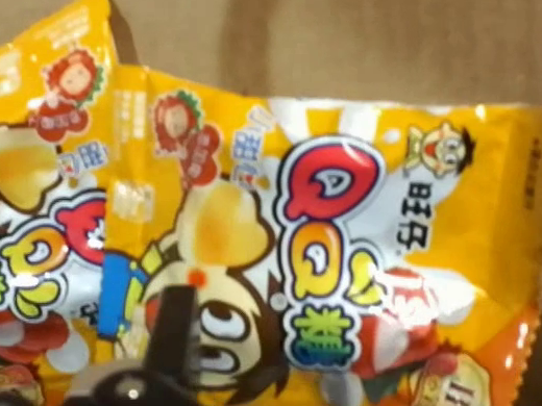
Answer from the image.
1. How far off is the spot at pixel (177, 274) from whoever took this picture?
The camera is 8.0 in from the spot at pixel (177, 274).
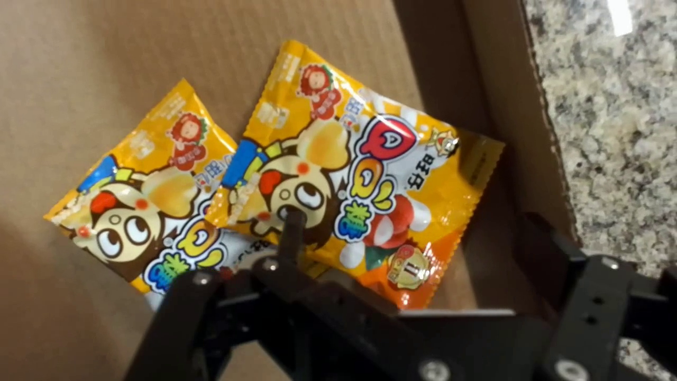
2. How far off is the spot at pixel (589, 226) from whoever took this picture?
The camera is 7.8 in from the spot at pixel (589, 226).
